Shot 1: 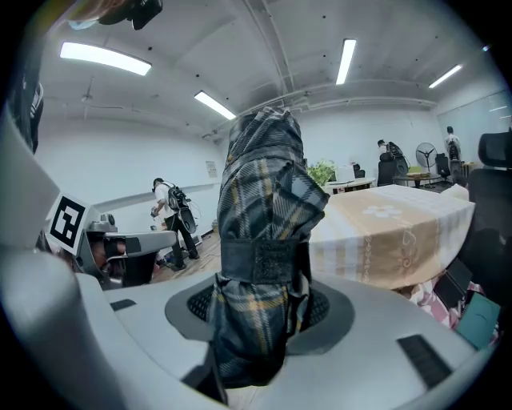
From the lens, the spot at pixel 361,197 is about 0.7 m away.
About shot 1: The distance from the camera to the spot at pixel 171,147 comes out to 2.3 m.
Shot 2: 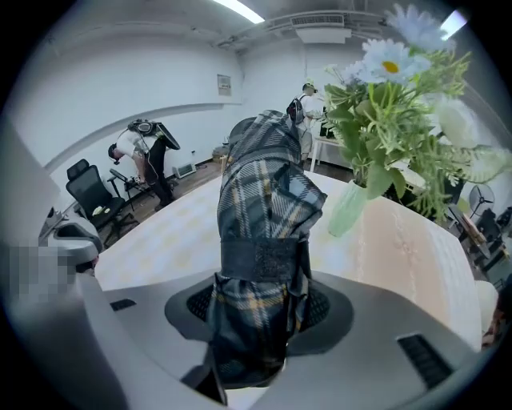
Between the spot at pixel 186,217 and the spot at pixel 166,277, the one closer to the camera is the spot at pixel 166,277.
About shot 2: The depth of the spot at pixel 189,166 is 2.3 m.
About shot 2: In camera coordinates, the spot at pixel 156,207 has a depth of 1.5 m.
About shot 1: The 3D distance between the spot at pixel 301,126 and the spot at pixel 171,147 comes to 3.2 m.
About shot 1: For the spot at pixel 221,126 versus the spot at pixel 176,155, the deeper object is the spot at pixel 221,126.
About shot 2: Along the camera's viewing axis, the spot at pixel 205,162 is 2.7 m out.
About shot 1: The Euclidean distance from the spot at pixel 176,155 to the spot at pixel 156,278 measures 2.6 m.
